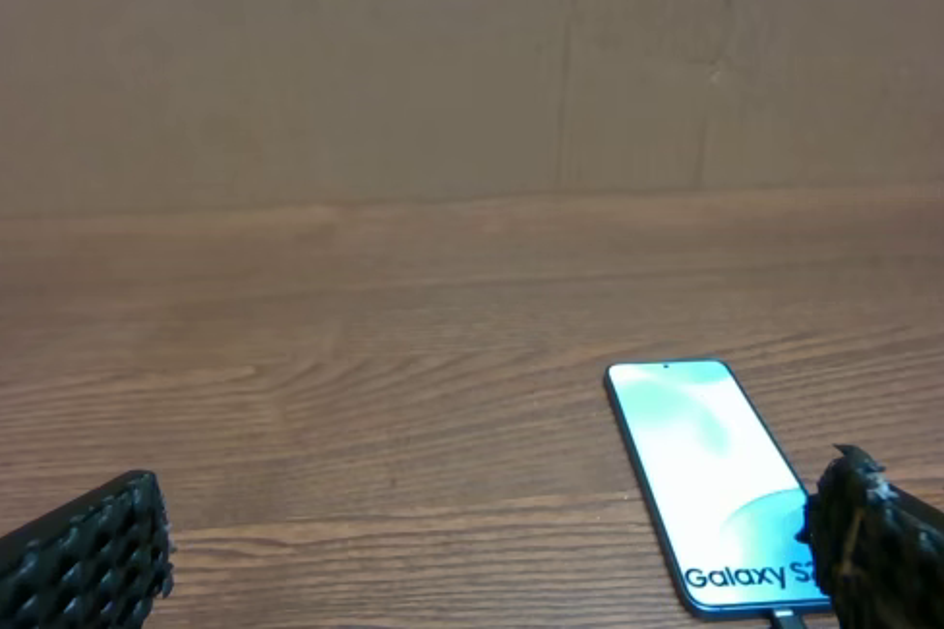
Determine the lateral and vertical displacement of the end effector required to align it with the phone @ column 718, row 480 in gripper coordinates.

right: 0.119 meters, down: 0.148 meters

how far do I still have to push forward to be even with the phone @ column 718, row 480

~0.160 meters

